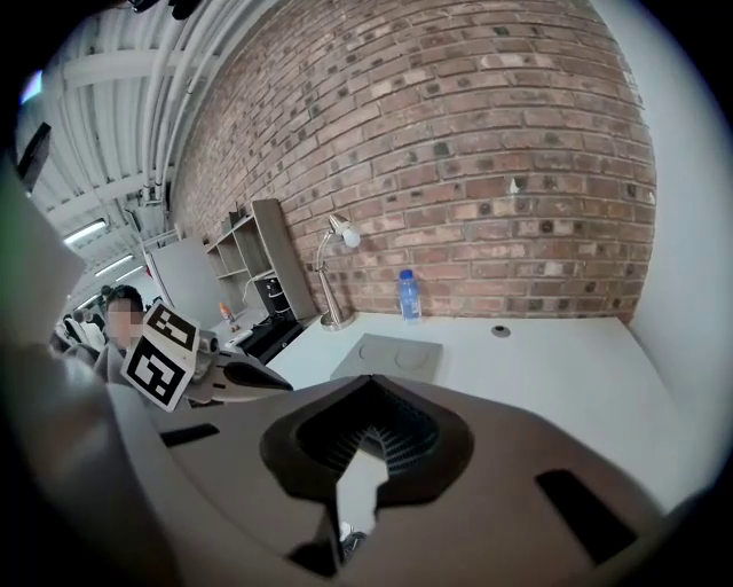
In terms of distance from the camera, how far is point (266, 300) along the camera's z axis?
0.83 m

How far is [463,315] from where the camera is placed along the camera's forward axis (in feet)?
1.84

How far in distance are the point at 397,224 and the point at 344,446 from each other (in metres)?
0.54

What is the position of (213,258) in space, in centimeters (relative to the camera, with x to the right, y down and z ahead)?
(-121.2, -27.1, 106.0)

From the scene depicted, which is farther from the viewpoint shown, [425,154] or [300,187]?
[300,187]

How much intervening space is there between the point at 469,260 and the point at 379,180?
36.2cm

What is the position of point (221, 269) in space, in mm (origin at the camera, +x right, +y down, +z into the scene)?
(-1167, -185, 1112)

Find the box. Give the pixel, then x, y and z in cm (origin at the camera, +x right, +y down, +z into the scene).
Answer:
[387,359], at (4.4, 16.7, 42.2)

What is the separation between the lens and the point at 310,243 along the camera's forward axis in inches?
28.13

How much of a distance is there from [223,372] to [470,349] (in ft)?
1.76

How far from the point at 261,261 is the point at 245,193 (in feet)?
1.33

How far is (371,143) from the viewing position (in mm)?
425

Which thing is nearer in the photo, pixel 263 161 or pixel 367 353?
pixel 367 353

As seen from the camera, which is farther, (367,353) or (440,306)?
(440,306)

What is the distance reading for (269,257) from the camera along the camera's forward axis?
0.67m

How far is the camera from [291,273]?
2.516 feet

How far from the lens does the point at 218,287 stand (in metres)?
1.40

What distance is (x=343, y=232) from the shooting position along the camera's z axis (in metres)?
0.53
